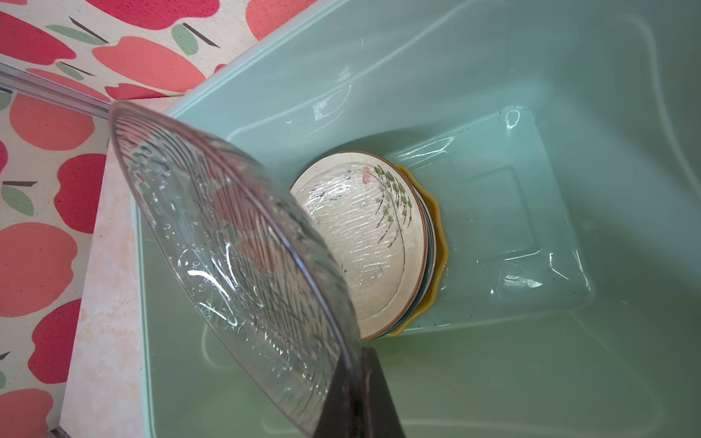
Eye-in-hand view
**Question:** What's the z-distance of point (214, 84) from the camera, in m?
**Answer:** 0.185 metres.

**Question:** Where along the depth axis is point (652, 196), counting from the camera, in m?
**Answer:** 0.142 metres.

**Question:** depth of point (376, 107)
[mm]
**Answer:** 237 millimetres.

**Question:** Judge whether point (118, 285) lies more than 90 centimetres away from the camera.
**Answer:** No.

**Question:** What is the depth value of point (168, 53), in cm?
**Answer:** 39.7 centimetres.

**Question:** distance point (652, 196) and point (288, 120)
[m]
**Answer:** 0.250 metres.

